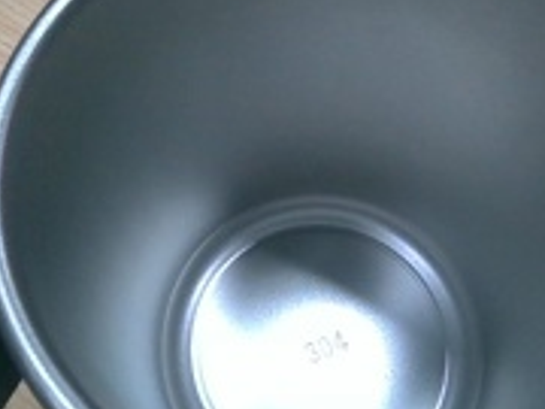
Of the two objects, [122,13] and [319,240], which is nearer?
[122,13]

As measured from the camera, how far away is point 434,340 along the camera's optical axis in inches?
4.40

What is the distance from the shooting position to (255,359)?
0.111 metres

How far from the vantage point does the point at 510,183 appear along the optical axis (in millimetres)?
97

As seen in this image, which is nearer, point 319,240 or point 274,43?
point 274,43

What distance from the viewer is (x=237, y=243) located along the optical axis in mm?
120

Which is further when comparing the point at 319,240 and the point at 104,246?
the point at 319,240

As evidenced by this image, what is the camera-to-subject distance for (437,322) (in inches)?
4.45

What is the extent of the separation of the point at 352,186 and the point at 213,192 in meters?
0.025

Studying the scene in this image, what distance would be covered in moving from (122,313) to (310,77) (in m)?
0.044

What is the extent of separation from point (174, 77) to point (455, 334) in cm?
6.2

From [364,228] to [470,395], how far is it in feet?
0.110

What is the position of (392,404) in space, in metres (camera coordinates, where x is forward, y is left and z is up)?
(0.107, -0.019, -0.032)

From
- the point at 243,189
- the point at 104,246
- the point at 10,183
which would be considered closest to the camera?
the point at 10,183

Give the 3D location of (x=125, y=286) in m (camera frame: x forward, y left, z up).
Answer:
(0.096, 0.021, -0.012)

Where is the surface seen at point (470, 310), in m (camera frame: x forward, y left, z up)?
(0.108, -0.032, -0.017)

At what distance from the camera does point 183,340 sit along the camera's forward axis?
110mm

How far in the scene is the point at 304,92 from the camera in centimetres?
10.1

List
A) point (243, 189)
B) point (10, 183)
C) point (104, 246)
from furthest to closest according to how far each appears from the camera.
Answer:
point (243, 189)
point (104, 246)
point (10, 183)

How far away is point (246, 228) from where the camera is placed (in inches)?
4.70

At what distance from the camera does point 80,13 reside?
7.7 cm

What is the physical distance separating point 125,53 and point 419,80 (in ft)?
0.141

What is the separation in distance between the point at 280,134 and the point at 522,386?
51mm
